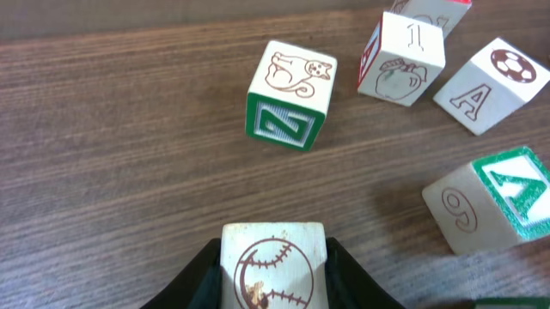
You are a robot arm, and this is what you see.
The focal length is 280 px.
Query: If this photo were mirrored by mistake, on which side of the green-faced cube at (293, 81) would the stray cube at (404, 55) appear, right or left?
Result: Left
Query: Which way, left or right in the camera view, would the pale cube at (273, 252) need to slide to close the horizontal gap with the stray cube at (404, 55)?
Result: Right
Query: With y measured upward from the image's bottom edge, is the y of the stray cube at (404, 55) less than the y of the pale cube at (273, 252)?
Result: No
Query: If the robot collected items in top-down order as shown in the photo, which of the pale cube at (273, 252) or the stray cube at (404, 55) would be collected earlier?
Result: The stray cube
